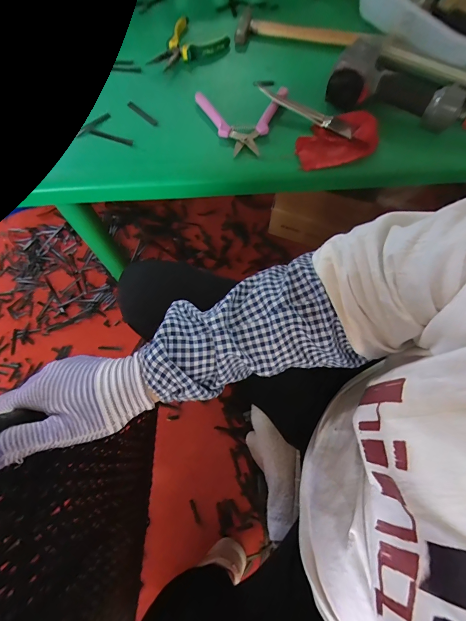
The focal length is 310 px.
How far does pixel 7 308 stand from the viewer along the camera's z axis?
884mm

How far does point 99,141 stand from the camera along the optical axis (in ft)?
1.625

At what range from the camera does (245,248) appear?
0.938m

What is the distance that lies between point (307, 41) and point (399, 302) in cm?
52.6

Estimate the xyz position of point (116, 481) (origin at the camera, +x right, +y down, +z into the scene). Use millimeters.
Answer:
(-173, 254, 467)

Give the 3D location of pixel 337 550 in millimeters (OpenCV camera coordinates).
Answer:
(98, 226, 296)

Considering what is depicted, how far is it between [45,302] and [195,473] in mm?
621

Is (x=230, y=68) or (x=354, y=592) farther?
(x=230, y=68)

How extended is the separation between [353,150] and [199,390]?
0.420 metres

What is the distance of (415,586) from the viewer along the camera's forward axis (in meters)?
0.199

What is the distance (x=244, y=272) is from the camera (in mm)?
938

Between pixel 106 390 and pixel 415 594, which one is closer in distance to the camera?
pixel 415 594

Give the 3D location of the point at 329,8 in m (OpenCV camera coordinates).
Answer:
(0.186, -0.584, 0.611)

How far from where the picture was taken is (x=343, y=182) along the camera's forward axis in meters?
0.490

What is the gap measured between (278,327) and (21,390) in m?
0.228

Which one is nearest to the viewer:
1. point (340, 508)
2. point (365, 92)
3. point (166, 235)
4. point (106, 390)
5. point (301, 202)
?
point (106, 390)

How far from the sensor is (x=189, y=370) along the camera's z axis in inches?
11.17

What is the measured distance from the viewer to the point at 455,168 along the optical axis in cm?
48.5

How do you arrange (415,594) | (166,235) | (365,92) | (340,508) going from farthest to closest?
1. (166,235)
2. (365,92)
3. (340,508)
4. (415,594)

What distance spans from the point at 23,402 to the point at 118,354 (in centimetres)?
57.2

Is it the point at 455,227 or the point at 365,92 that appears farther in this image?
the point at 365,92

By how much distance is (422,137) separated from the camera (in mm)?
489

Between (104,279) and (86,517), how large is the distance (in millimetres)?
656
